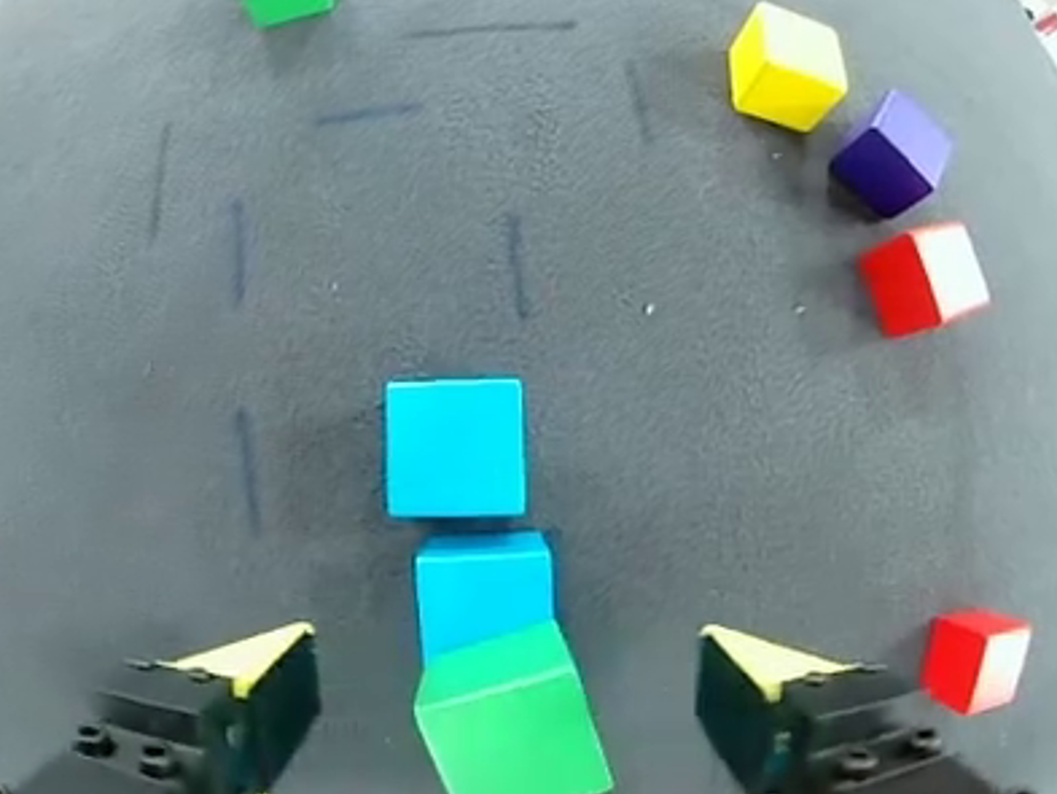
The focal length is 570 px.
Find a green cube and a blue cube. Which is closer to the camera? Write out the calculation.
Green cube: at (498, 709), depth ≈ 9.2 cm
Blue cube: at (453, 429), depth ≈ 12.3 cm
Comparison: 9.2 < 12.3
Answer: green cube
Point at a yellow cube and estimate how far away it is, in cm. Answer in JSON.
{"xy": [786, 57], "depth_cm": 13.0}
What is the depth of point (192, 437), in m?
0.150
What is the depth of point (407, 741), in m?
0.147
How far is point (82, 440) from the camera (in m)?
0.148
